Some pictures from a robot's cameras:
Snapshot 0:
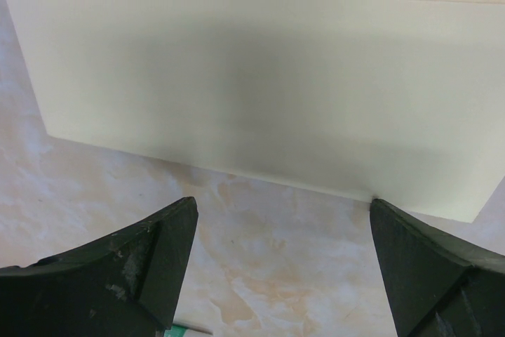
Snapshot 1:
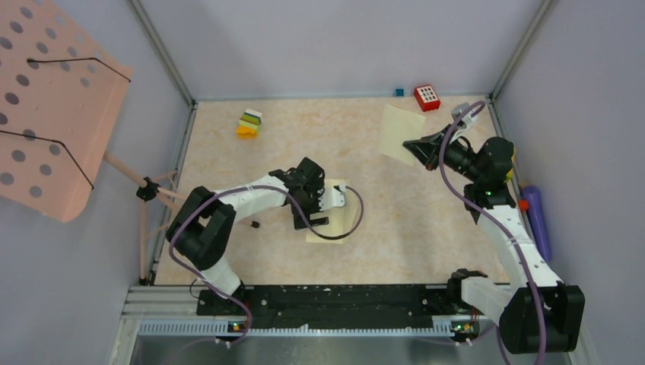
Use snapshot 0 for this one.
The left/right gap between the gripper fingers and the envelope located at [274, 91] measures 0.1 inches left.
